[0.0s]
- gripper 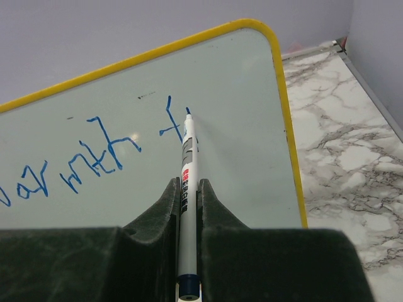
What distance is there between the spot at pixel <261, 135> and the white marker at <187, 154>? 3.3 in.
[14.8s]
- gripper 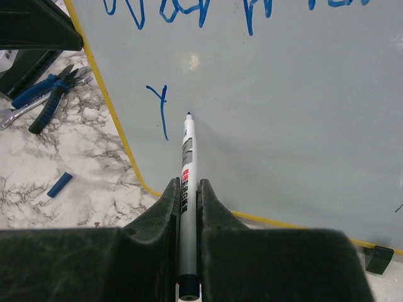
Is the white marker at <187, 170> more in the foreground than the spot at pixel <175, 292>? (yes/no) No.
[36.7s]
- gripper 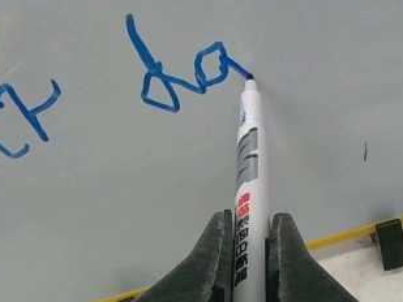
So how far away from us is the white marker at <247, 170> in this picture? 6.0 in.
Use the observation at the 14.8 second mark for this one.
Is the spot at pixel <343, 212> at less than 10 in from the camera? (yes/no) Yes.
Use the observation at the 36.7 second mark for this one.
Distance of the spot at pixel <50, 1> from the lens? 7.0 in.
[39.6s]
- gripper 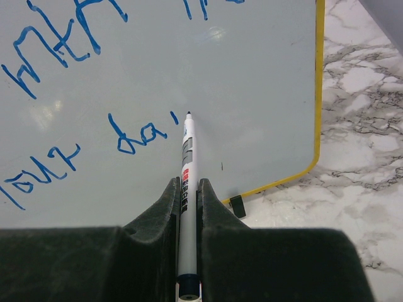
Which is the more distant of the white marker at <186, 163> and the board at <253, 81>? The board.
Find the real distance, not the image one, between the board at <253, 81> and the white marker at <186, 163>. 3.9 in.
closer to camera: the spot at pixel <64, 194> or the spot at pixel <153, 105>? The spot at pixel <153, 105>.
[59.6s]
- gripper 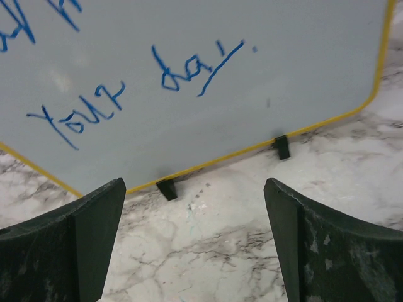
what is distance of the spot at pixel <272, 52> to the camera 7.6 in.
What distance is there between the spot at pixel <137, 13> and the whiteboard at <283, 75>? 4.9 in.
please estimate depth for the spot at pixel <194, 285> 10.8 in.
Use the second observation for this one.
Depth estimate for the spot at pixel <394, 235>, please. 7.7 in.
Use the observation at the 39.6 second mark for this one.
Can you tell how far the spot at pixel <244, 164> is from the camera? 10.3 in.
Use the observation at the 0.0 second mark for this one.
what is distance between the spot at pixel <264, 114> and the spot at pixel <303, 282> 7.1 in.
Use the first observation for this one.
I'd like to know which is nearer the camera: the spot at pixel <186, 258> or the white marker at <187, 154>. The spot at pixel <186, 258>.
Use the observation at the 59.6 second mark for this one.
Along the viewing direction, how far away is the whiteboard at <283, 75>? 8.3 in.
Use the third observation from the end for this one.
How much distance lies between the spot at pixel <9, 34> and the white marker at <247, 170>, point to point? 3.7 in.
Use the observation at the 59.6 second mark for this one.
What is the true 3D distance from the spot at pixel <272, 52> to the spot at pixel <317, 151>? 5.4 in.
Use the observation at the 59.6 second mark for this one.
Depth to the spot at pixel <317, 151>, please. 10.9 in.
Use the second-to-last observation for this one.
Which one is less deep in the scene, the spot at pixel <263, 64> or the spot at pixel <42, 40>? The spot at pixel <42, 40>.
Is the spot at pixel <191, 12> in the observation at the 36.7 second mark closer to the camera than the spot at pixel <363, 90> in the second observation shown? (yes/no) No.
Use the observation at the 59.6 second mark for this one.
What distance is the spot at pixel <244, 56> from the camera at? 7.6 in.
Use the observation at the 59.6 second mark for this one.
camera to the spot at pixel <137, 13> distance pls 6.3 in.
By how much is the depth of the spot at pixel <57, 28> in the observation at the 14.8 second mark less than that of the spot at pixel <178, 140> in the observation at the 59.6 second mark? 2.7 in.
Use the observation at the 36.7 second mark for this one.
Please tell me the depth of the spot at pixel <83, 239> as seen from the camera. 9.9 in.
